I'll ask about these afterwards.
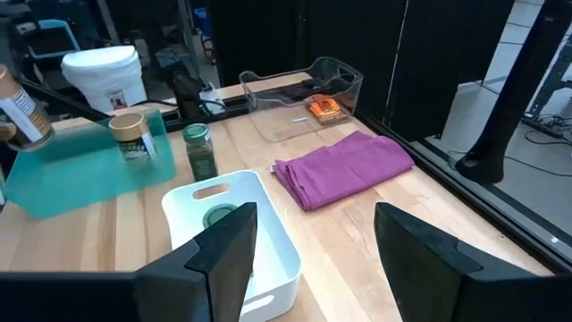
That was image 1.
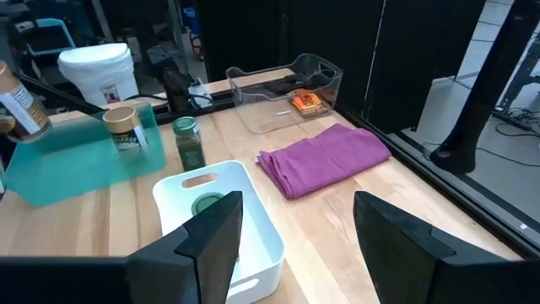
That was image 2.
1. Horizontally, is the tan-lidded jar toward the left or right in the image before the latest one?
left
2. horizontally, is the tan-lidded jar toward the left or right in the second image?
left
